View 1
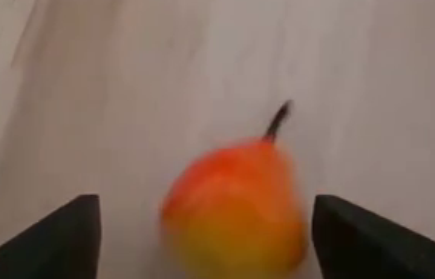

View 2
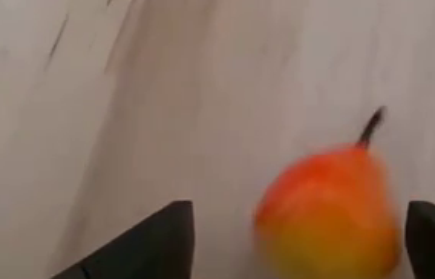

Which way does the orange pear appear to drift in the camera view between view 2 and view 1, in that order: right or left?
left
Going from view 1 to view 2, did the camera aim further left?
yes
